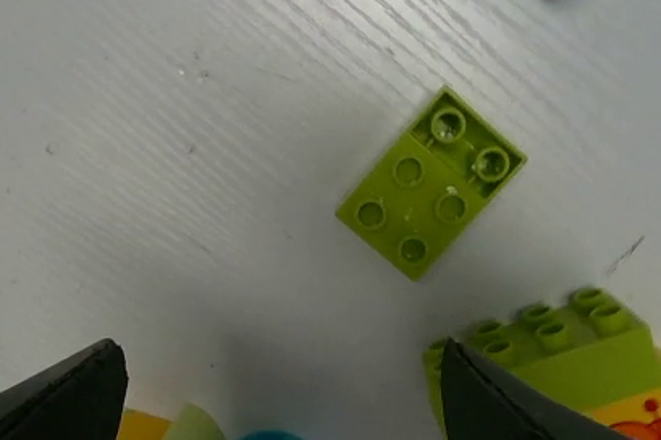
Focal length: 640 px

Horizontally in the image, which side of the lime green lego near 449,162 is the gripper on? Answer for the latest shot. left
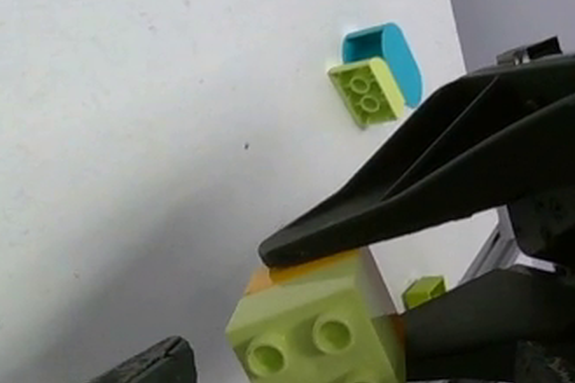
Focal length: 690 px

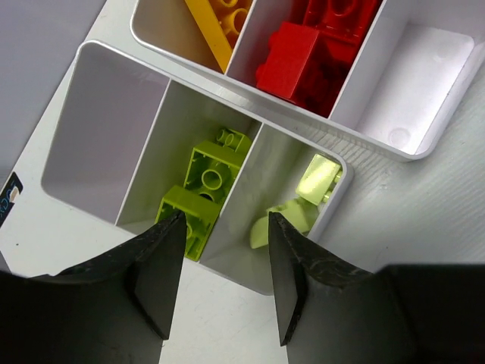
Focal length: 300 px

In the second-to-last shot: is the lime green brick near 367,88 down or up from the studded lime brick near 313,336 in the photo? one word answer up
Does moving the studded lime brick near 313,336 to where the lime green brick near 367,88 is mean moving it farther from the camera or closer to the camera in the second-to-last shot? farther
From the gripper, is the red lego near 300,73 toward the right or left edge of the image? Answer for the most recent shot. right
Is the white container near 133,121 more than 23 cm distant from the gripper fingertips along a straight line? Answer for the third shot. no
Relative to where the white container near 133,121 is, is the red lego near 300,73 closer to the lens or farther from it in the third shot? closer
